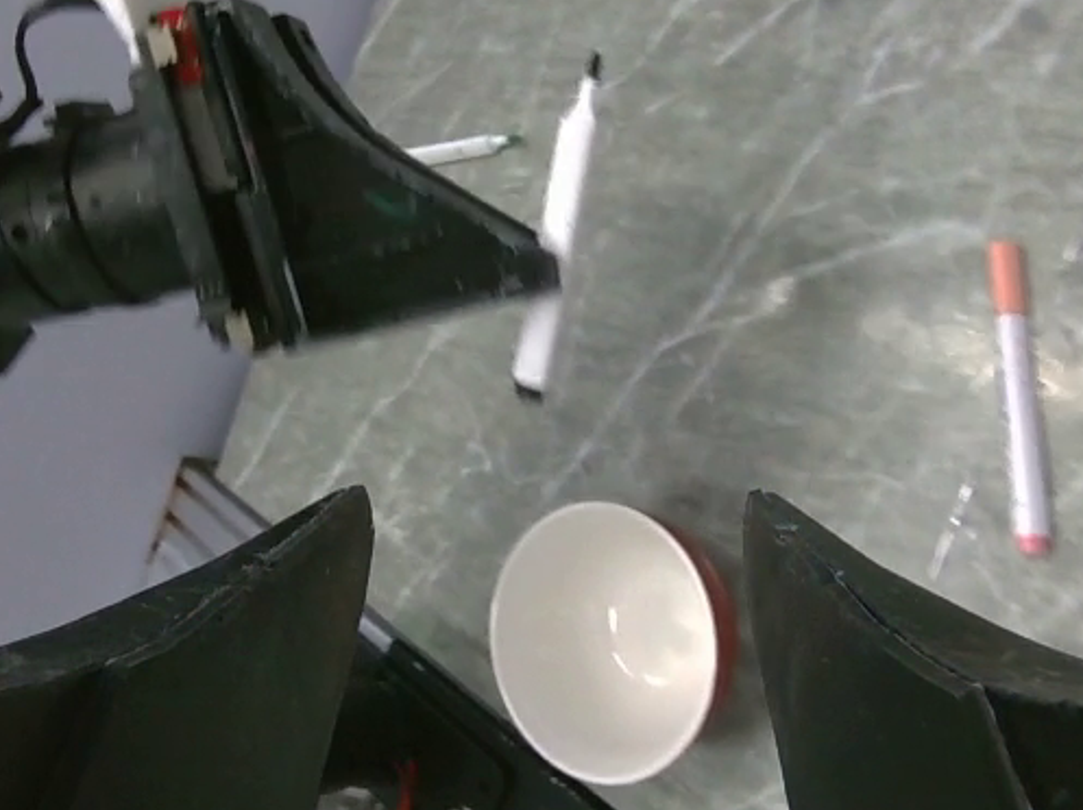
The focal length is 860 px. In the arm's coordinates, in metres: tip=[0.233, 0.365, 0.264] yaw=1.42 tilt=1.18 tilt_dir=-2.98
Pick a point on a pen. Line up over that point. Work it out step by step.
Pen: pixel (578, 123)
Spot straight below the gripper: (952, 552)
Error right in the picture ~ -0.053 m
Error up in the picture ~ 0.127 m
Picture right, in the arm's axes = (cos(yaw), sin(yaw)) = (cos(1.42), sin(1.42)) = (0.150, 0.989)
Picture up, in the arm's axes = (-sin(yaw), cos(yaw)) = (-0.989, 0.150)
Move = error right * picture right + error up * picture up = -0.053 * (0.150, 0.989) + 0.127 * (-0.989, 0.150) = (-0.134, -0.033) m
New position = tip + move = (0.233, 0.365) + (-0.134, -0.033) = (0.099, 0.332) m
Length of the move = sqrt((-0.134)**2 + (-0.033)**2) = 0.138 m
Lined up to begin with (within 0.02 m)? 0.138 >= 0.02, so no
